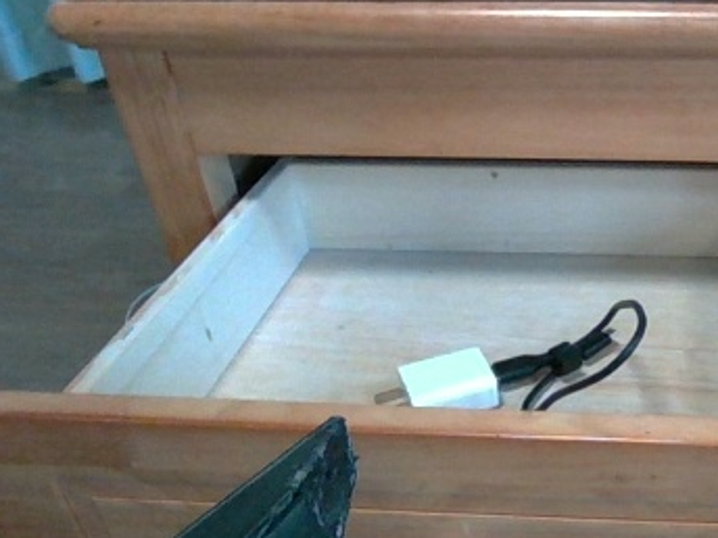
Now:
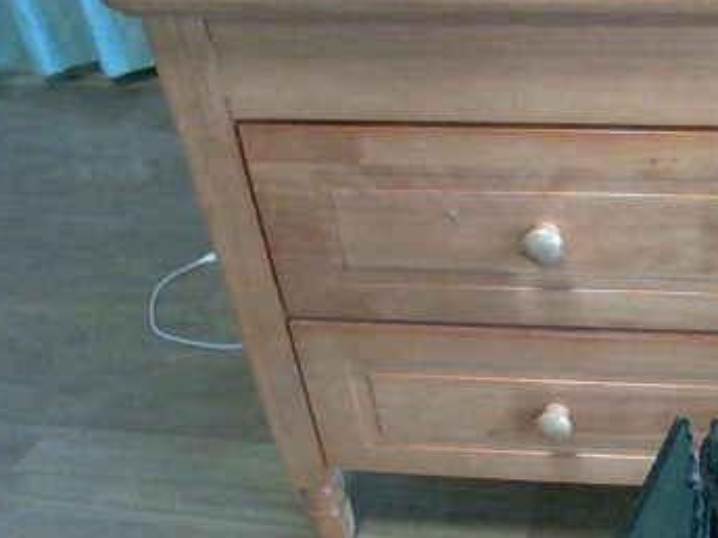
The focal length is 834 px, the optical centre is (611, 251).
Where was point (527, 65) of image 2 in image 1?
[504, 99]
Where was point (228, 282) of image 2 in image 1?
hidden
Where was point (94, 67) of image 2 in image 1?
[69, 72]
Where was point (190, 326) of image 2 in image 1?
hidden
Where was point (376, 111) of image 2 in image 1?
[348, 145]
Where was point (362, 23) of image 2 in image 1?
[330, 56]
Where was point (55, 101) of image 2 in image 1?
[29, 107]
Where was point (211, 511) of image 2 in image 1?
out of view
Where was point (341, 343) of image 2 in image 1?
hidden
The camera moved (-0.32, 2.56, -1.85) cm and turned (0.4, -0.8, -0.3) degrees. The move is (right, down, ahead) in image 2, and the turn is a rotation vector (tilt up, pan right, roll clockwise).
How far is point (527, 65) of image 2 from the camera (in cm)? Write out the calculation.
In image 1: (504, 99)
Lens distortion: small
Without the rotation = (504, 99) rotated by (-0.4, 0.8, 0.3) degrees = (517, 105)
Parallax in y = 105 − 65 = 40 px
Pixels from centre = 105 − 251 = -146 px
Depth = (focal length × move down − pixels from centre × move ahead) / parallax = (834 × 2.56 − (-146) × (-1.85)) / 40 = (2135.04 − 270.1) / 40 = 1864.94 / 40 = 46.6 cm
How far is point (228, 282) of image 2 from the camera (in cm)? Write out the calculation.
In image 1: hidden, so can't triangulate
Depth ≈ 56.0 cm
